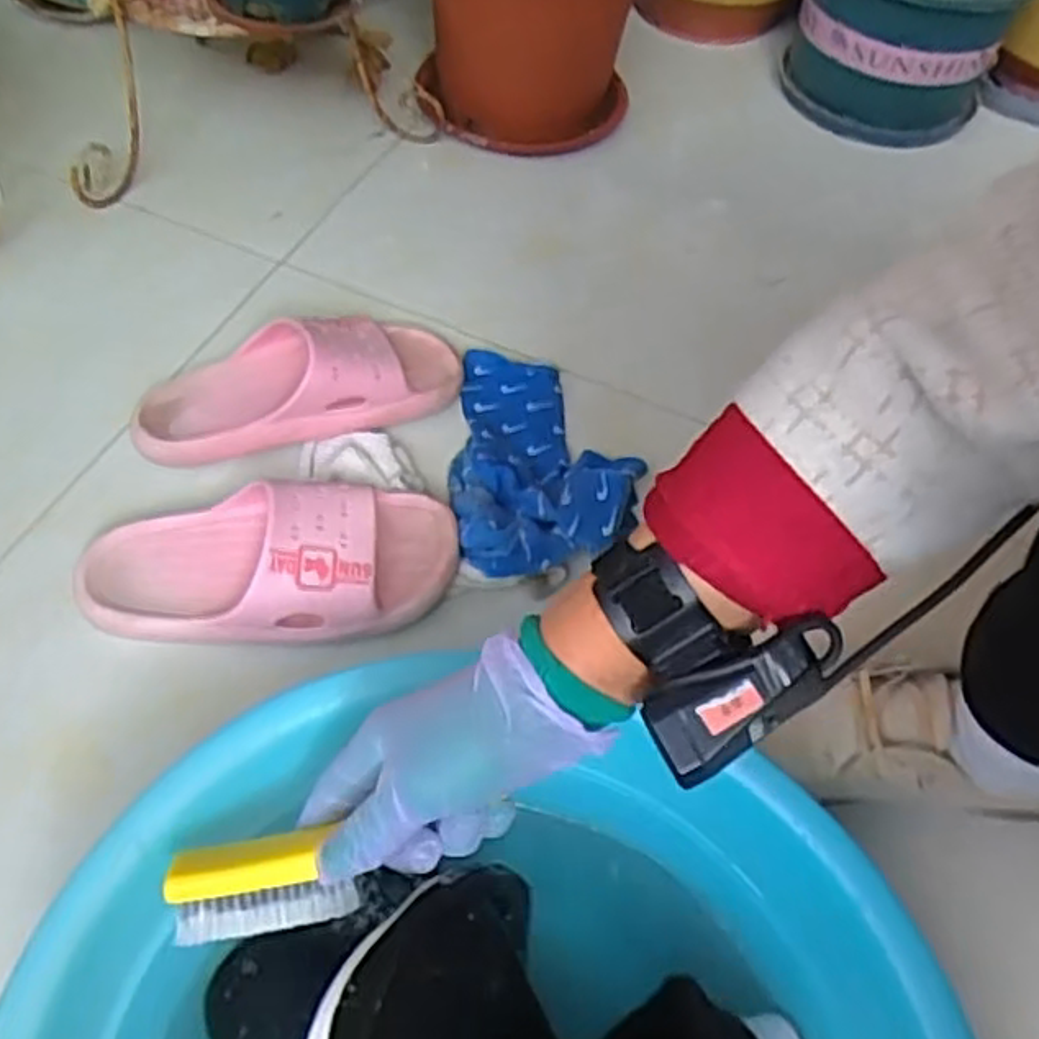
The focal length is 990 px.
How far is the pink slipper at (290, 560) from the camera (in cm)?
66.8
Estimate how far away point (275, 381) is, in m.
0.755
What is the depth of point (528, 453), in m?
0.736
